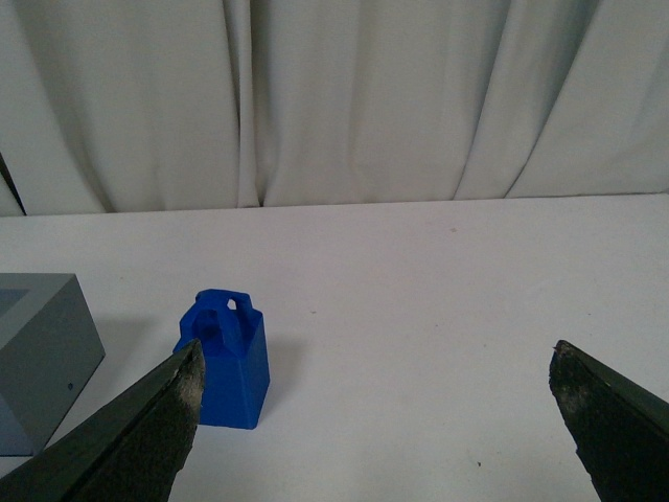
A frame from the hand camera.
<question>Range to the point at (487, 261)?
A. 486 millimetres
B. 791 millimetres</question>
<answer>A.</answer>
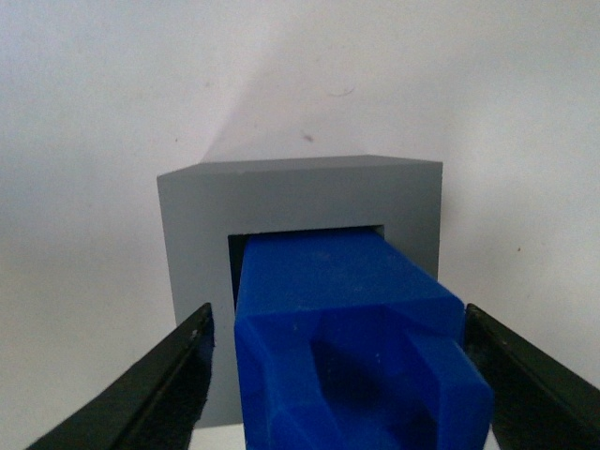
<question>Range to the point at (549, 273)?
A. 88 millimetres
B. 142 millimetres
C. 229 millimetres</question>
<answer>C.</answer>
